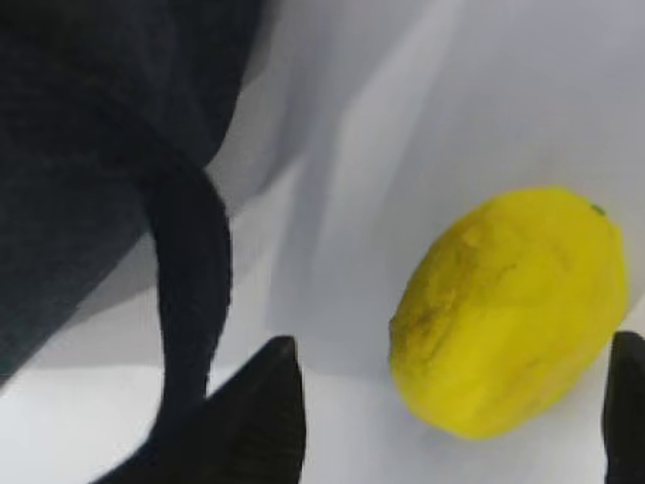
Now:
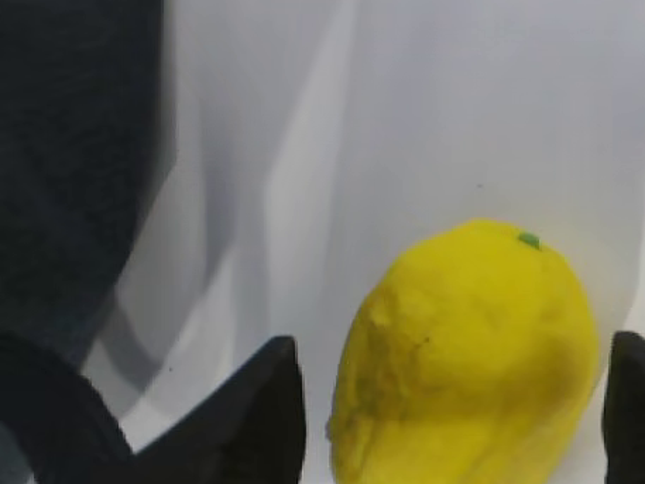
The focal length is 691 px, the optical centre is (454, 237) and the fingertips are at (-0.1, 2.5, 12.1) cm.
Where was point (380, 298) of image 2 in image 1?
[474, 226]
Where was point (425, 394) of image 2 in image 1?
[501, 307]
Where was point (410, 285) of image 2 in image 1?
[504, 222]
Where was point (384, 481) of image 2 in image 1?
[448, 369]
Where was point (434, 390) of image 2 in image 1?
[509, 305]
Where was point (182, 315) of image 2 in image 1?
[238, 204]
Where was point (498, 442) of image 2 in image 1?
[548, 356]
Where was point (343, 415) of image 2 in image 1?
[417, 312]
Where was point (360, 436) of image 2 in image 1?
[434, 331]
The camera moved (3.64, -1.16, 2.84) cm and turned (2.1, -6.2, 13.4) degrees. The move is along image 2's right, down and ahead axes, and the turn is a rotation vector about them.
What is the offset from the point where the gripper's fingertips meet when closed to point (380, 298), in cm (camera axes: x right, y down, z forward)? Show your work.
In image 1: (474, 226)
Lens distortion: small
Corrected for the turn = (474, 226) rotated by (-2.1, 6.2, -13.4) degrees = (549, 238)
Disparity in x = 549 − 380 = 169 px
Pixels from centre = 549 − 454 = 95 px
Depth = (focal length × move right − pixels from centre × move ahead) ÷ disparity = (691 × 3.64 − 95 × 2.84) ÷ 169 = (2515.24 − 269.8) ÷ 169 = 2245.44 ÷ 169 = 13.3 cm
Right of the camera = (x − centre x) × depth ÷ focal length = (380 − 454) × 13.3 ÷ 691 = -1.4 cm
Down from the camera = (y − centre y) × depth ÷ focal length = (298 − 237) × 13.3 ÷ 691 = 1.2 cm
Offset = (right, down, depth) − fingertips = (-1.4, 1.2, 13.3) − (-0.1, 2.5, 12.1) = (-1.3, -1.3, 1.2) cm
Would closing now pinch that exact spot? no
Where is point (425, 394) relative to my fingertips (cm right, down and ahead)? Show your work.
In image 1: (501, 307)
Lens distortion: small
Corrected for the turn = (501, 307) rotated by (-2.1, 6.2, -13.4) degrees = (595, 312)
Disparity in x = 595 − 425 = 170 px
Pixels from centre = 595 − 454 = 141 px
Depth = (focal length × move right − pixels from centre × move ahead) ÷ disparity = (691 × 3.64 − 141 × 2.84) ÷ 170 = (2515.24 − 400.44) ÷ 170 = 2114.8 ÷ 170 = 12.4 cm
Right of the camera = (x − centre x) × depth ÷ focal length = (425 − 454) × 12.4 ÷ 691 = -0.5 cm
Down from the camera = (y − centre y) × depth ÷ focal length = (394 − 237) × 12.4 ÷ 691 = 2.8 cm
Offset = (right, down, depth) − fingertips = (-0.5, 2.8, 12.4) − (-0.1, 2.5, 12.1) = (-0.4, 0.3, 0.3) cm
Would closing now pinch that exact spot? yes
